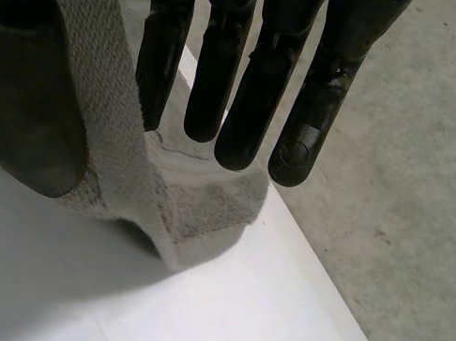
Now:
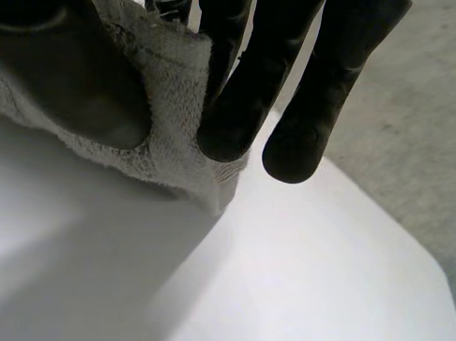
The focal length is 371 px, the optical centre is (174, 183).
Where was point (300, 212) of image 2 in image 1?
[288, 305]
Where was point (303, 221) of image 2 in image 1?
[291, 318]
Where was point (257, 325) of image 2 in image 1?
out of view
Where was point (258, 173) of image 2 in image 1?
[253, 248]
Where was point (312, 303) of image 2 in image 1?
out of view
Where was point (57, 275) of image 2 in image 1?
out of view
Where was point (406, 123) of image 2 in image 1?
[401, 236]
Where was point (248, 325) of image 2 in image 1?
out of view
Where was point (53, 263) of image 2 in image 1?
out of view
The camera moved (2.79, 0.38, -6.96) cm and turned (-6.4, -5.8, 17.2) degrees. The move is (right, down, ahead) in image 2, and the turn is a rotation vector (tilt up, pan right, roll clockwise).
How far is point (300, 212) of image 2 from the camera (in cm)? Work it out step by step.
Same point in image 1: (288, 305)
Lens distortion: small
With the camera's turn undone = (288, 305) rotated by (6.4, 5.8, -17.2) degrees = (352, 220)
Parallax in x = 352 − 300 = 52 px
Pixels from centre = 352 − 174 = 178 px
Depth = (focal length × move right − pixels from centre × move ahead) ÷ parallax = (371 × 2.79 − 178 × (-6.96)) ÷ 52 = (1035.09 − (-1238.88)) ÷ 52 = 2273.97 ÷ 52 = 43.7 cm
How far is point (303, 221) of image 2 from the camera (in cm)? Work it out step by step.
Same point in image 1: (291, 318)
Lens distortion: small
With the camera's turn undone = (291, 318) rotated by (6.4, 5.8, -17.2) degrees = (359, 232)
Parallax in x = 359 − 303 = 56 px
Pixels from centre = 359 − 174 = 185 px
Depth = (focal length × move right − pixels from centre × move ahead) ÷ parallax = (371 × 2.79 − 185 × (-6.96)) ÷ 56 = (1035.09 − (-1287.6)) ÷ 56 = 2322.69 ÷ 56 = 41.5 cm
